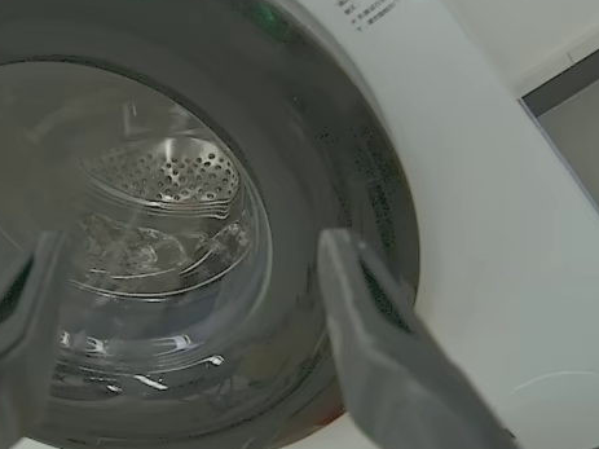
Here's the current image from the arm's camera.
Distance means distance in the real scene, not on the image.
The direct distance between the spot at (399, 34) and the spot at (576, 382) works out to 34.9 cm.
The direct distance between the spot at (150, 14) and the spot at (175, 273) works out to 27.2 cm.
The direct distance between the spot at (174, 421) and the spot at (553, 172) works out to 37.1 cm.
